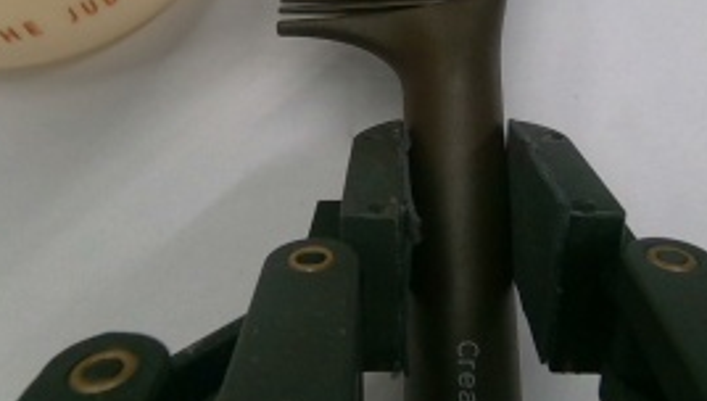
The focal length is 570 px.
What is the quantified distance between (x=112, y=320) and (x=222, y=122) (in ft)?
0.152

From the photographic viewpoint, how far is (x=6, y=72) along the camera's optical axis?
0.443 feet

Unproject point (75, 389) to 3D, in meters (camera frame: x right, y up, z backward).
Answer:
(-0.026, -0.018, -0.058)

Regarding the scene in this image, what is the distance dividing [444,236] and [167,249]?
6.4 centimetres

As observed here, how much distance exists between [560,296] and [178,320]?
7.5cm

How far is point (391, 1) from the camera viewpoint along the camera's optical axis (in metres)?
0.097

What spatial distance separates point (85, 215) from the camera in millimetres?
124

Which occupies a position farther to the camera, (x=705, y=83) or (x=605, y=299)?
(x=705, y=83)

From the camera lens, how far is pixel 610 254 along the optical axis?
0.070 m

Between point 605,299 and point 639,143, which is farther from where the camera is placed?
point 639,143

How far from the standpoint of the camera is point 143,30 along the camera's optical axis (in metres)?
0.138

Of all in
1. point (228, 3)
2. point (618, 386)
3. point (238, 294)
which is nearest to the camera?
point (618, 386)

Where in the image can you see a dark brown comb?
(460, 46)

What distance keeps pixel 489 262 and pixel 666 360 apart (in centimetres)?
2.9

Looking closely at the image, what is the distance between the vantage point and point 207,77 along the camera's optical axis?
133 millimetres

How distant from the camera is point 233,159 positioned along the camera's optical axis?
126mm

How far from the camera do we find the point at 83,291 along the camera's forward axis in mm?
119

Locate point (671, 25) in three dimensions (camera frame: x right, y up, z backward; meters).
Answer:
(0.079, 0.044, -0.133)
